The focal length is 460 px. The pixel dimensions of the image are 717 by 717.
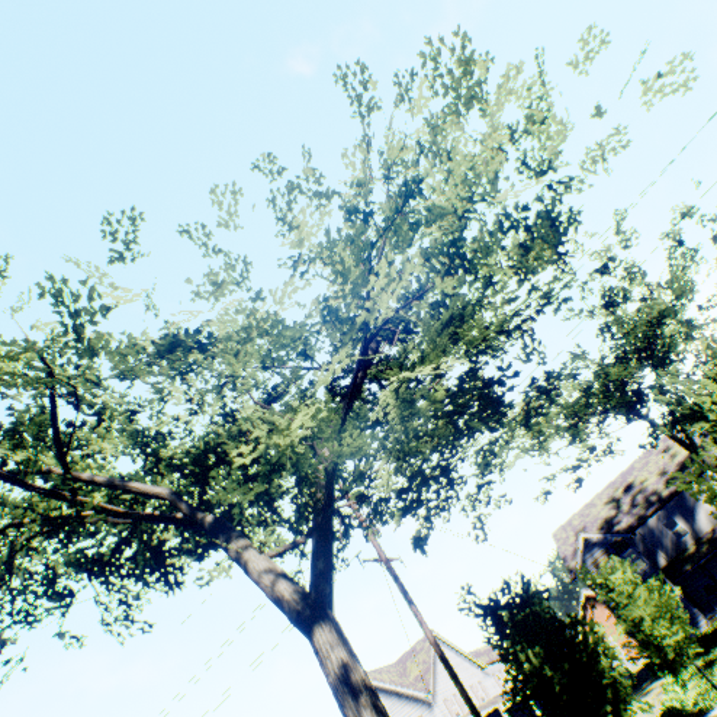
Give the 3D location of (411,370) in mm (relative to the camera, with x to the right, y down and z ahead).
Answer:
(849, 210, 7347)

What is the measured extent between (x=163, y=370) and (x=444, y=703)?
4053 centimetres

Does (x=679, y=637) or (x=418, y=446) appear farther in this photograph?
(x=679, y=637)

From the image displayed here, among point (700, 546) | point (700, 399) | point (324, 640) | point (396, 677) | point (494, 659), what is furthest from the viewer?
point (494, 659)

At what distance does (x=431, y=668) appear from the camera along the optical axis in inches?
1484

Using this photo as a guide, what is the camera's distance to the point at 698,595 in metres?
30.2

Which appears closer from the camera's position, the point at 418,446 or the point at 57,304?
the point at 418,446

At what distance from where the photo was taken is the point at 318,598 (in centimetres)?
568

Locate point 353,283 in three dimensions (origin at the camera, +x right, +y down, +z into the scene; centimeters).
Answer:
(-4, -74, 470)

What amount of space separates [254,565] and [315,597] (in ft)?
4.06

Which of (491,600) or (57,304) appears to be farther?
(491,600)

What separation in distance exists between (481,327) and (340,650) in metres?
4.38

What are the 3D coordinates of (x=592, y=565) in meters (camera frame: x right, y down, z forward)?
(17.54, 15.49, 33.54)

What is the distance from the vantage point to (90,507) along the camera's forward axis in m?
6.72

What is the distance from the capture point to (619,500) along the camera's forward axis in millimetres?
37177

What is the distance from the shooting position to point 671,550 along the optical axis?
31.9m

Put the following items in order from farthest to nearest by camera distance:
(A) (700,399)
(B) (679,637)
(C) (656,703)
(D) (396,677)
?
(D) (396,677) > (C) (656,703) > (B) (679,637) > (A) (700,399)

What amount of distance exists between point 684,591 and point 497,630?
2840cm

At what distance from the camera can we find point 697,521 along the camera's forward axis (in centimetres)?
3151

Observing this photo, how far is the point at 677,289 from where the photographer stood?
70.3 feet

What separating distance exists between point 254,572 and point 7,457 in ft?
12.1

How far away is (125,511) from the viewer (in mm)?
7152

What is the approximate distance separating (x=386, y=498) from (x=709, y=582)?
3211cm
